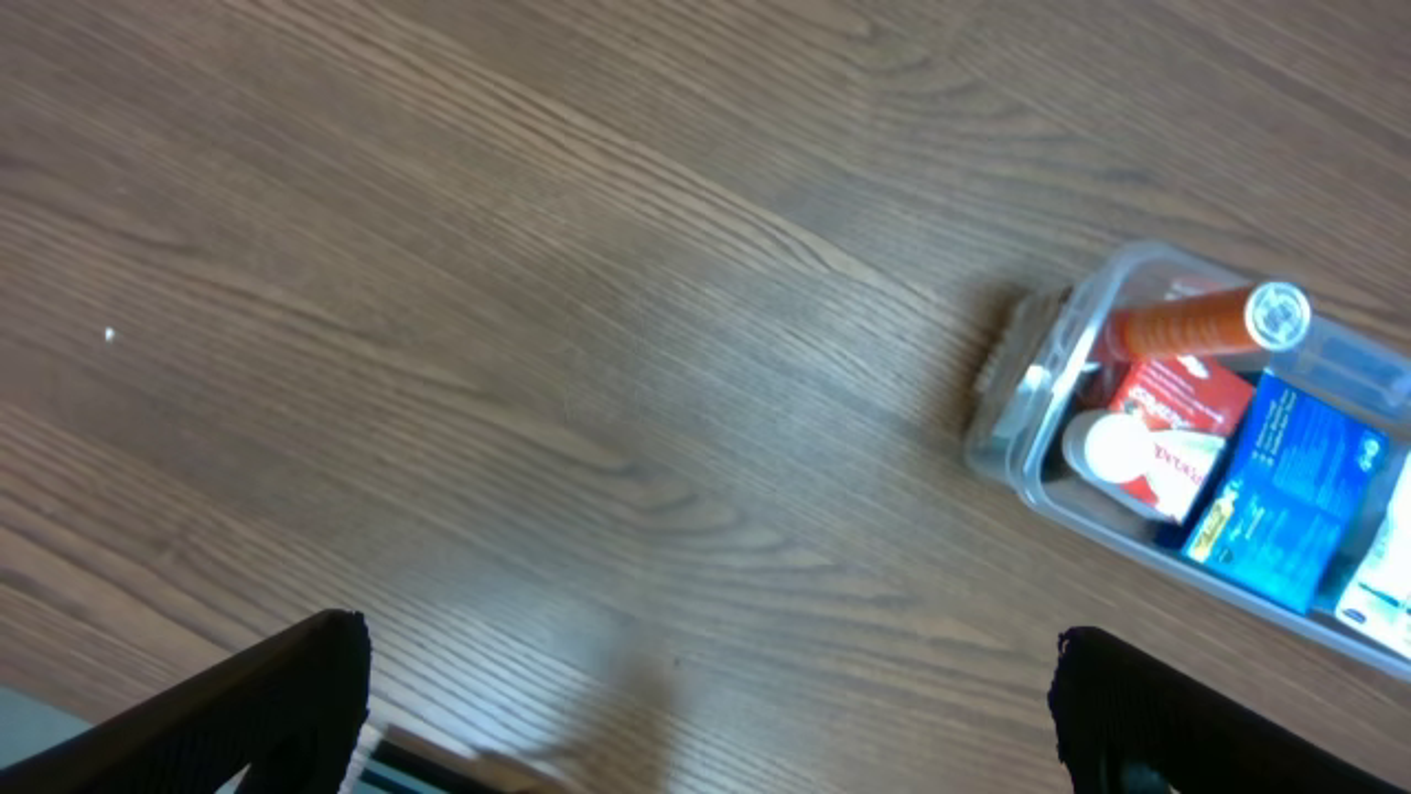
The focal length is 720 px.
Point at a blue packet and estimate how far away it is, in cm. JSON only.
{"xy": [1310, 455], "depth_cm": 39.1}
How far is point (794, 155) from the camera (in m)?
0.408
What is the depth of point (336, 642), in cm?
8.7
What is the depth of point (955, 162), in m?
0.413
